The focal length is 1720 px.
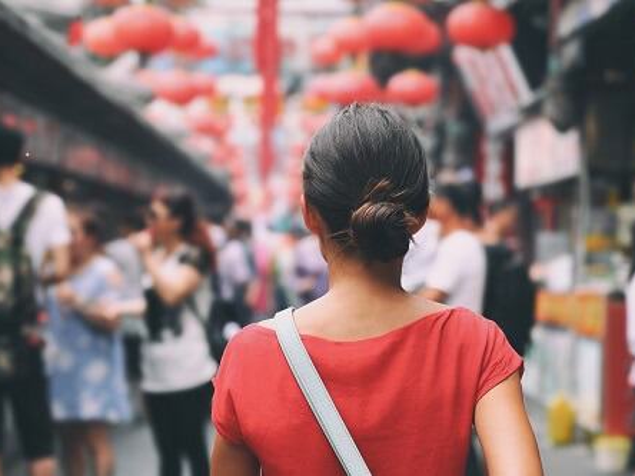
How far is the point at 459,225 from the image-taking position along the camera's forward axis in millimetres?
8141

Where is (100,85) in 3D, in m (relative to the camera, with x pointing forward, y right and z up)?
(17.07, -2.16, 1.53)

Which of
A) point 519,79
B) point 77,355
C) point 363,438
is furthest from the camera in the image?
point 519,79

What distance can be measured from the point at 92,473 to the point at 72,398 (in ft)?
1.99

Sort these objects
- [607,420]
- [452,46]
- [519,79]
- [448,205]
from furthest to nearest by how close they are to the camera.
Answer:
1. [452,46]
2. [519,79]
3. [607,420]
4. [448,205]

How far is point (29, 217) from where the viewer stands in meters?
9.06

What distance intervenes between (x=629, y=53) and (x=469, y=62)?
7.07 m

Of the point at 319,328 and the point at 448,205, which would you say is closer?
the point at 319,328

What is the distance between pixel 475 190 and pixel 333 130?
5.10 m

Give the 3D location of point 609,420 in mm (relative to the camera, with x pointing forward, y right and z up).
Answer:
(13910, 2337, -1465)

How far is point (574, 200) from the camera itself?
1856 cm

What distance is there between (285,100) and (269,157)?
22782mm

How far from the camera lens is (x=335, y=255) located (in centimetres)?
327

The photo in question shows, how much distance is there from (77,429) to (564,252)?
400 inches

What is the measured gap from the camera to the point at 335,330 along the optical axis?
126 inches

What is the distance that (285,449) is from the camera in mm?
3140

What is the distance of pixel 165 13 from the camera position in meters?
15.4

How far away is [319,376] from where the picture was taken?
10.3 ft

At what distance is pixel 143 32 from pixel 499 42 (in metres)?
3.20

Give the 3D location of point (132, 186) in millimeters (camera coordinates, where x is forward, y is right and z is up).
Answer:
(31753, -3431, 955)

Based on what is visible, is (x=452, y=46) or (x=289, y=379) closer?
(x=289, y=379)

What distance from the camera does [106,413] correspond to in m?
9.54

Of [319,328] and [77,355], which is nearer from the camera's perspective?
[319,328]
